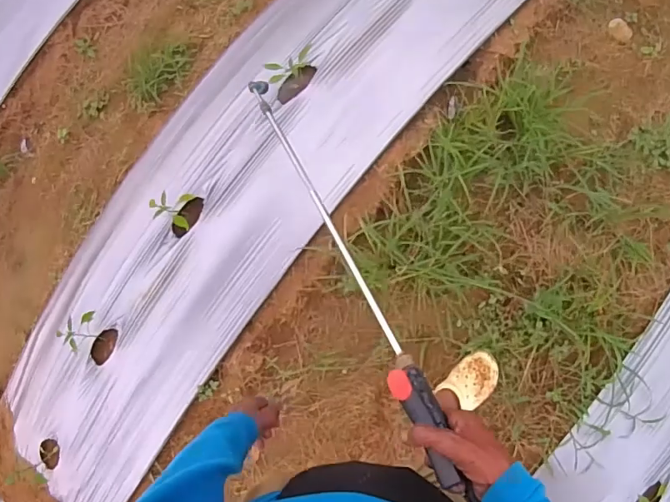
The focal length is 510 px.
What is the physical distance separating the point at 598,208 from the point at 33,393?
1702 millimetres

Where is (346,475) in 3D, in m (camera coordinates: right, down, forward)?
(0.011, 0.248, 0.528)

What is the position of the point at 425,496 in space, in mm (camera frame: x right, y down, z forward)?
(97, 265, 504)

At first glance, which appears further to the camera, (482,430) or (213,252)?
(213,252)

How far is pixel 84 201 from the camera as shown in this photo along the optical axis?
5.032 ft

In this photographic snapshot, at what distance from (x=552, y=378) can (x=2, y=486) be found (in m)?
1.71

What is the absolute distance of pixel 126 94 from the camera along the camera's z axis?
1537 mm

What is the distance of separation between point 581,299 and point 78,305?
1326 mm

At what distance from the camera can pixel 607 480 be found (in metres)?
1.01

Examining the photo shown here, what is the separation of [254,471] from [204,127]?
937 millimetres

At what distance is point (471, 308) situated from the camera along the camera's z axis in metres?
1.27

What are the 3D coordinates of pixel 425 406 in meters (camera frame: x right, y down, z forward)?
(0.093, 0.159, 0.500)

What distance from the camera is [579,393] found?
44.41 inches

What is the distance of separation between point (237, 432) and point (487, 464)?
0.33m

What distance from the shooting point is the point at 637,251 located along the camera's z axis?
3.791ft

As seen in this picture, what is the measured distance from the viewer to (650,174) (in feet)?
4.05

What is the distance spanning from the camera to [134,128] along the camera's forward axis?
152.4cm

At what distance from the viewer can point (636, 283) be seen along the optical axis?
114.9 centimetres

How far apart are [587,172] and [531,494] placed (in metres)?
1.04
